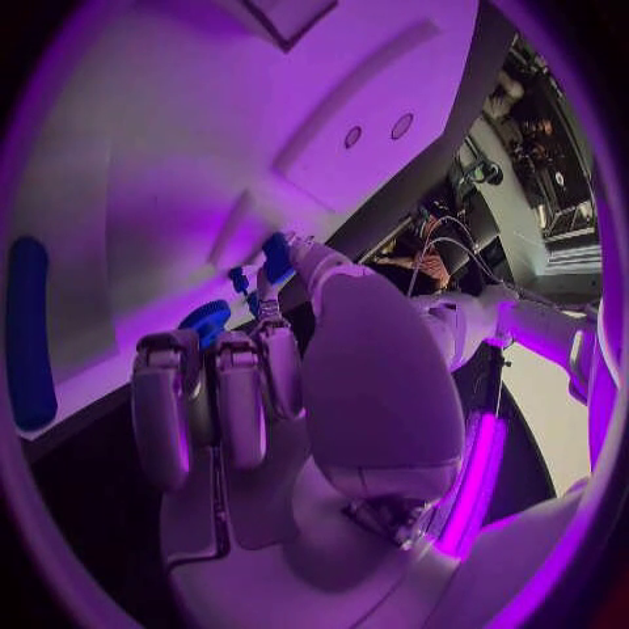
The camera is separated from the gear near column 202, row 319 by one hundred forty-six millimetres.
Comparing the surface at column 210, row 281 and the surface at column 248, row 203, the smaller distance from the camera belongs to the surface at column 248, row 203.
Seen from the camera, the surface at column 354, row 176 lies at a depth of one hundred twenty-five millimetres.
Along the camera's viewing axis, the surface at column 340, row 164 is one hundred millimetres out.
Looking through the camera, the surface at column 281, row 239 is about one hundred twenty millimetres away.
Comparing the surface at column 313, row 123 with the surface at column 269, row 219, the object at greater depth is the surface at column 269, row 219.
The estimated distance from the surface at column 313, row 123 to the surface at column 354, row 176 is seventy millimetres.
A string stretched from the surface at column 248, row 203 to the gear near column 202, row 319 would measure one hundred three millimetres.
